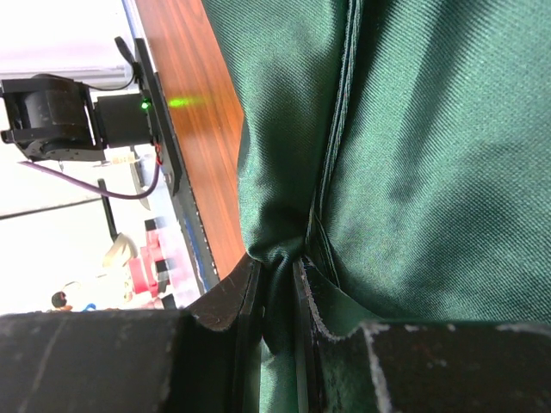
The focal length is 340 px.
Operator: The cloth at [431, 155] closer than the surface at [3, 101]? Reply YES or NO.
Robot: YES
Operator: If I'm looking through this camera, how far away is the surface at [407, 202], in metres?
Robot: 0.093 metres
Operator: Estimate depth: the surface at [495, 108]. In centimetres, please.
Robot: 6.7 centimetres
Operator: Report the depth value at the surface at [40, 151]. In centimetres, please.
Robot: 35.4 centimetres
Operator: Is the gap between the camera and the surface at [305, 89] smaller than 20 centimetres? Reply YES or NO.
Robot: YES
